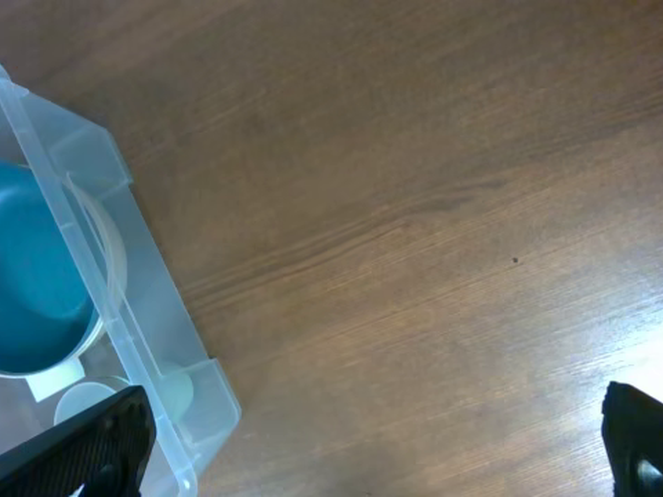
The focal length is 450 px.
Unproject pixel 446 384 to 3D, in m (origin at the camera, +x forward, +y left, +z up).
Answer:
(0.422, -0.111, -0.131)

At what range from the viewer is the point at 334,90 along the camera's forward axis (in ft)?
1.44

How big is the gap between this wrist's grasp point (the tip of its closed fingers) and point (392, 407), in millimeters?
365

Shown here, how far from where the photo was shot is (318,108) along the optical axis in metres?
0.44

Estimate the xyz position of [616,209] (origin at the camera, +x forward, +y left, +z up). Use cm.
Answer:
(38.3, -25.8, 3.6)

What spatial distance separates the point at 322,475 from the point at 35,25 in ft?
1.87

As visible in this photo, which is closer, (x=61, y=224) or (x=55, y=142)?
(x=61, y=224)

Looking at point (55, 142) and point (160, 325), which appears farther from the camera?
point (160, 325)

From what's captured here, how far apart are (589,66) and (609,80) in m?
0.02

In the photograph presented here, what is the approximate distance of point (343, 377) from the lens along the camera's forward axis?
445mm

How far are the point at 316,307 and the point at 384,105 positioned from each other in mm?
208

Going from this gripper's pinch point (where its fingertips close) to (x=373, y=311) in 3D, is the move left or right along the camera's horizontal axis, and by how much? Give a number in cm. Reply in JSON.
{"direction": "right", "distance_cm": 3.4}

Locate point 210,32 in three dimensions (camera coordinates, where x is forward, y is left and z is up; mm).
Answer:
(467, 122, 221)

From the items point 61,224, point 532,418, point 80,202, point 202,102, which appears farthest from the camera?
point 202,102

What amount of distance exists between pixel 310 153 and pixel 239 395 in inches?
10.10

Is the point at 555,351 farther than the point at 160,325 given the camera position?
No

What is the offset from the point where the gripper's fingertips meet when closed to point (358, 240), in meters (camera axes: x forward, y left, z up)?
(0.343, -0.020, 0.042)

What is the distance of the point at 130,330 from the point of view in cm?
35.4

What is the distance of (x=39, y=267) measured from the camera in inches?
19.17

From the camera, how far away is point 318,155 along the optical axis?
0.44m

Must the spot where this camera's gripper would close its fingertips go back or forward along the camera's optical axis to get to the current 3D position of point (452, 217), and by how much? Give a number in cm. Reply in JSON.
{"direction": "forward", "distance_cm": 32.2}

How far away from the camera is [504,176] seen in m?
0.41

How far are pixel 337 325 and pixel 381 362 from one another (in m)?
0.06

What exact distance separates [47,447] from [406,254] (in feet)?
1.23

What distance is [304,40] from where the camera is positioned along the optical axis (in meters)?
0.45

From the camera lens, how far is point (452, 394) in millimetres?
421

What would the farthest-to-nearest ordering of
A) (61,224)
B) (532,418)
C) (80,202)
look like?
(532,418), (80,202), (61,224)
